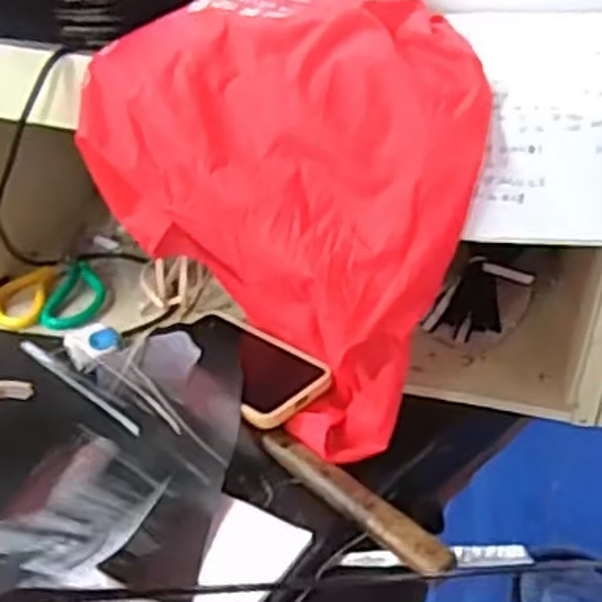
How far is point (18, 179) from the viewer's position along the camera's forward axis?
86.0 centimetres

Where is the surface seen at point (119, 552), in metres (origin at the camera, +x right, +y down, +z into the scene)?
(-0.121, 0.168, 0.595)

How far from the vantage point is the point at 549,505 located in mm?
956

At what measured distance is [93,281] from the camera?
34.23 inches

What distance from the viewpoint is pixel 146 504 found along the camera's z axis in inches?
25.15

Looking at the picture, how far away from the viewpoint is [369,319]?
0.63 m

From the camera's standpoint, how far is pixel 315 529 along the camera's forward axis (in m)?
0.63

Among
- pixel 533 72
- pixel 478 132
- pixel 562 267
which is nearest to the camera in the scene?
pixel 478 132

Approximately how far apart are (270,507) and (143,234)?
0.774 feet

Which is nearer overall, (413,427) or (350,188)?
(350,188)

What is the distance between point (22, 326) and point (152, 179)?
0.796ft

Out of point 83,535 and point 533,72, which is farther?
point 533,72

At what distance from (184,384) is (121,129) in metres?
0.21

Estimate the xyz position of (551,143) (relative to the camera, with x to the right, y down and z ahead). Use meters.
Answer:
(0.175, -0.110, 0.607)

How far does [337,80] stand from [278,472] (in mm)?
298

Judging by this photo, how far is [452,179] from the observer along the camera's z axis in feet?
2.00

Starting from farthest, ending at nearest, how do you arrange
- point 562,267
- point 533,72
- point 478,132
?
point 562,267, point 533,72, point 478,132

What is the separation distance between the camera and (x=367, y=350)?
0.67 metres

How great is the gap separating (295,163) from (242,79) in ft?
0.24

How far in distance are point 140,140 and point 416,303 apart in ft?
0.77

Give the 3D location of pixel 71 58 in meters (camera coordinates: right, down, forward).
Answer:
(-0.176, -0.186, 0.670)

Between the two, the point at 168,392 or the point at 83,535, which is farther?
the point at 168,392

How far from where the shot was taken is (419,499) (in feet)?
2.36
